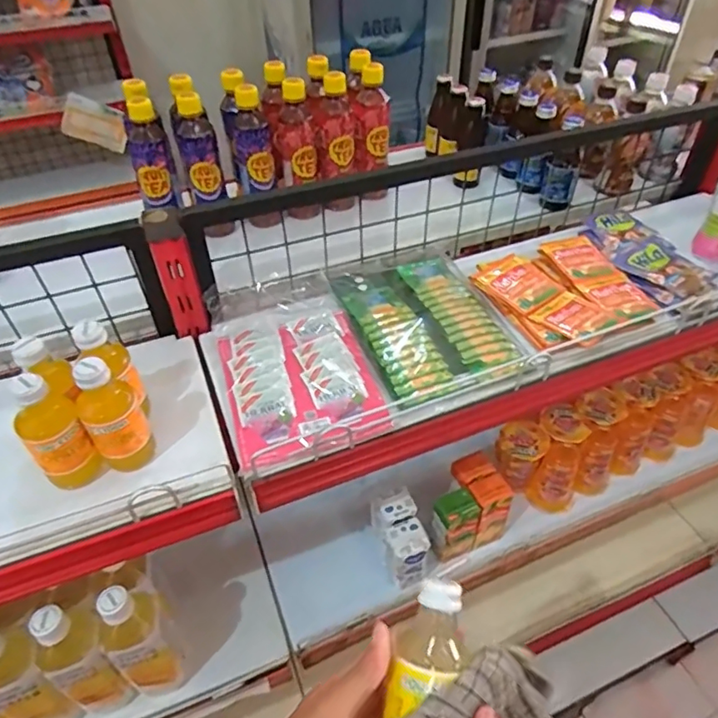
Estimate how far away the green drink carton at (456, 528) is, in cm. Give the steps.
Opposite edges: (458, 488), (450, 558)
Real size ≈ 9.8 cm
Apparent size = √((458 - 450)² + (558 - 488)²) = 70 px
Focal length ≈ 550 px
Distance = focal length × real size / apparent size = 550 × 9.8 / 70 = 77.0 cm
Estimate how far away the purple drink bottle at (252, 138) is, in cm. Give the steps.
Opposite edges: (244, 82), (260, 192)
Real size ≈ 16.0 cm
Apparent size = √((260 - 244)² + (192 - 82)²) = 111 px
Distance = focal length × real size / apparent size = 550 × 16.0 / 111 = 79.3 cm
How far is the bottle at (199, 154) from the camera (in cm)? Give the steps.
Opposite edges: (181, 92), (212, 202)
Real size ≈ 16.1 cm
Apparent size = √((212 - 181)² + (202 - 92)²) = 114 px
Distance = focal length × real size / apparent size = 550 × 16.1 / 114 = 77.7 cm
